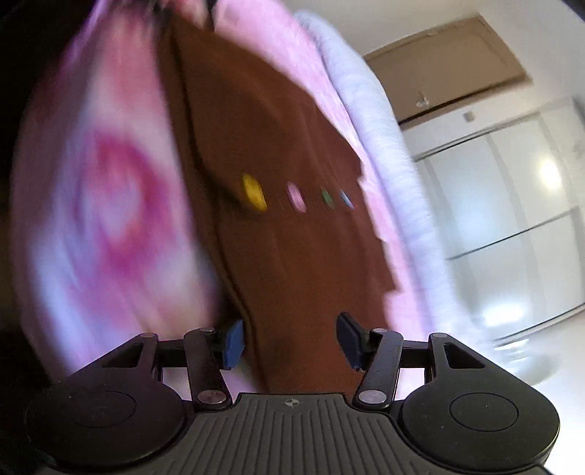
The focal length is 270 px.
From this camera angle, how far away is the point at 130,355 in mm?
71

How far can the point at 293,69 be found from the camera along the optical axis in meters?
0.471

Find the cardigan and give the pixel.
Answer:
(285, 255)

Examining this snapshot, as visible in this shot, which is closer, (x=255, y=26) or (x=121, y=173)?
(x=121, y=173)

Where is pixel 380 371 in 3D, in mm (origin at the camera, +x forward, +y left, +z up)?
(68, -24, -33)

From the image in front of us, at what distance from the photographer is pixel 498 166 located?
5.151 feet

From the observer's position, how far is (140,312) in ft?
0.329

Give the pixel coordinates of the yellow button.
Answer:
(253, 192)

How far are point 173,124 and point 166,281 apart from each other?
0.099 metres

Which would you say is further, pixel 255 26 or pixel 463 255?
pixel 463 255

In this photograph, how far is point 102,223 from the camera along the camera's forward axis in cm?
9.5

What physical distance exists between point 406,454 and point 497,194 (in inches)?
87.32

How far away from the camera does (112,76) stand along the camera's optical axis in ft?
0.352

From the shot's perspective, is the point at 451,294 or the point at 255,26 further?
the point at 451,294

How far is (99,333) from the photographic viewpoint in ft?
0.269

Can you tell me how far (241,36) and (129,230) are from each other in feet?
1.151

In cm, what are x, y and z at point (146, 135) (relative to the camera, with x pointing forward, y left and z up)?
(12.5, 8.3, 6.6)

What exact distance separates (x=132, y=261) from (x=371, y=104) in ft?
2.980

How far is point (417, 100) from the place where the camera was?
174.3 cm
